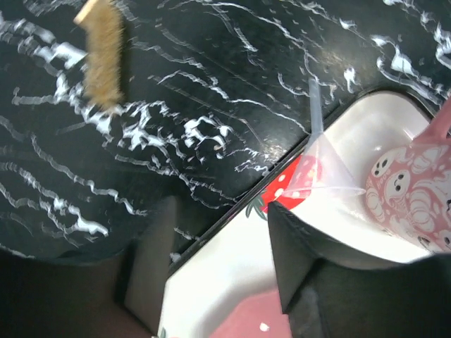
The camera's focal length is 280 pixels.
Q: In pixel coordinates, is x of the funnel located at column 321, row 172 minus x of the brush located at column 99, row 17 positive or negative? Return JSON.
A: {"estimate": "positive"}
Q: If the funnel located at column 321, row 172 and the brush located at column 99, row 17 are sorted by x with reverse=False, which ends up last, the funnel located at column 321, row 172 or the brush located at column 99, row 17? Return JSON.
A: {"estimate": "the funnel"}
